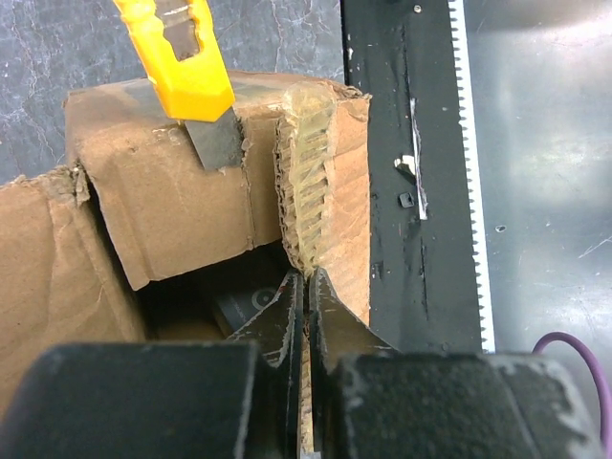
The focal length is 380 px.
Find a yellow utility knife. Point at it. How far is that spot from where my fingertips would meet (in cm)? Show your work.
Where the fingertips would meet: pixel (307, 277), depth ≈ 14.9 cm
Yellow utility knife: pixel (170, 31), depth ≈ 9.5 cm
Ahead = object depth - fingertip depth = 9.5 - 14.9 = -5.4 cm
Right of the fingertips ≈ -3.4 cm
Down from the fingertips ≈ -7.0 cm
Straight-line distance = √(ahead² + right² + down²) = √((-5.4)² + (-3.4)² + (-7.0)²) = 9.5 cm
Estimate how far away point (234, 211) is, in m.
0.125
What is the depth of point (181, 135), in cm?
10.9
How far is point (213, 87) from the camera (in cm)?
10.3
